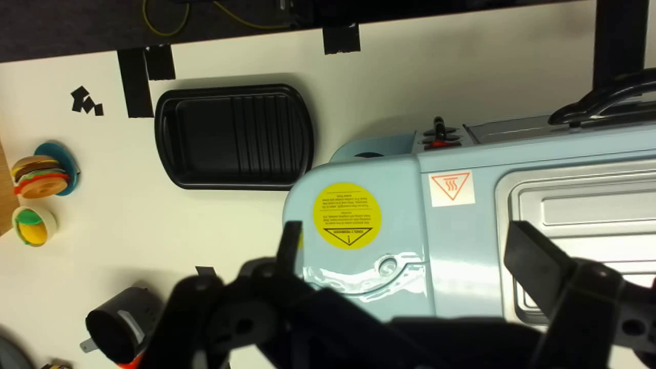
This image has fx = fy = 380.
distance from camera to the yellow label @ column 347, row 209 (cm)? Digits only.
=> 34.7
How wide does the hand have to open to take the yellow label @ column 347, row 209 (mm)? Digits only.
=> 64
